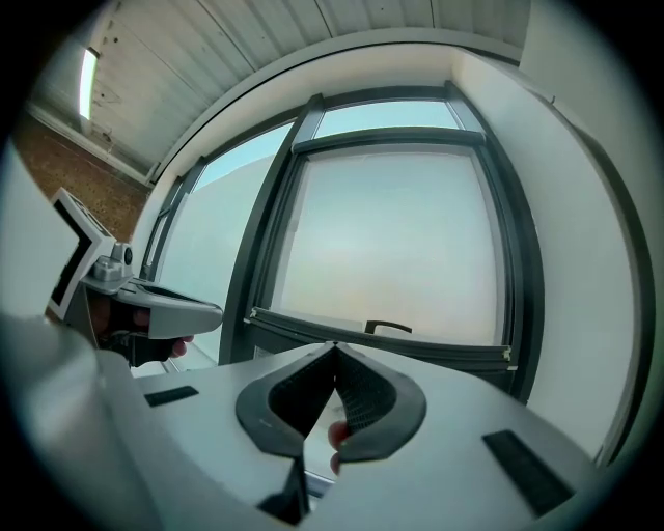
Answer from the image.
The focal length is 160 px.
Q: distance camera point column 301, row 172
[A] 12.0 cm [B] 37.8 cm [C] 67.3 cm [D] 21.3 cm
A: C
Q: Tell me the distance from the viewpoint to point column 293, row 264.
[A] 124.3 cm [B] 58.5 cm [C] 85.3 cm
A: B
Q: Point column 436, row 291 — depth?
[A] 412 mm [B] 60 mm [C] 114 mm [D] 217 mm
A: A
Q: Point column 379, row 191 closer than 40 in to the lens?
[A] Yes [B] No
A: A
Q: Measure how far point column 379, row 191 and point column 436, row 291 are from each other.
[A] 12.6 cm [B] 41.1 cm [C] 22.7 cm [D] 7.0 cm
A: B
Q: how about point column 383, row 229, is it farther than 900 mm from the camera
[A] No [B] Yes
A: A
